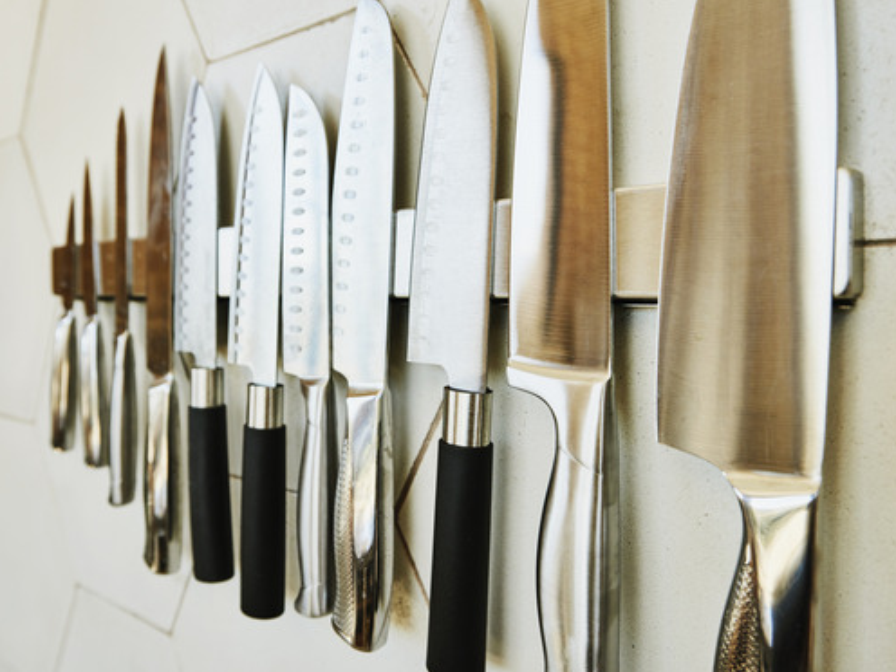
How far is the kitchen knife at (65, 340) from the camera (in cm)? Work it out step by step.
Edges: (71, 198), (65, 451)
Actual size parallel to the image plane ≈ 27.3 cm
Size in pixels = √((71 − 65)² + (451 − 198)²) = 253 px
Focal length ≈ 650 px
Depth = focal length × actual size / size in pixels = 650 × 27.3 / 253 = 70.1 cm
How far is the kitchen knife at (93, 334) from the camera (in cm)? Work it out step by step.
Edges: (89, 169), (89, 467)
Actual size parallel to the image plane ≈ 29.9 cm
Size in pixels = 467 − 169 = 298 px
Depth = focal length × actual size / size in pixels = 650 × 29.9 / 298 = 65.2 cm
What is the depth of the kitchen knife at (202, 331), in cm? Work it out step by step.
Edges: (190, 91), (209, 584)
Actual size parallel to the image plane ≈ 38.8 cm
Size in pixels = √((209 − 190)² + (584 − 91)²) = 493 px
Depth = focal length × actual size / size in pixels = 650 × 38.8 / 493 = 51.2 cm
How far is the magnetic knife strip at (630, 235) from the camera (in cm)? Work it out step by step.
Edges: (54, 250), (860, 250)
Actual size parallel to the image plane ≈ 39.2 cm
Size in pixels = 860 − 54 = 806 px
Depth = focal length × actual size / size in pixels = 650 × 39.2 / 806 = 31.6 cm
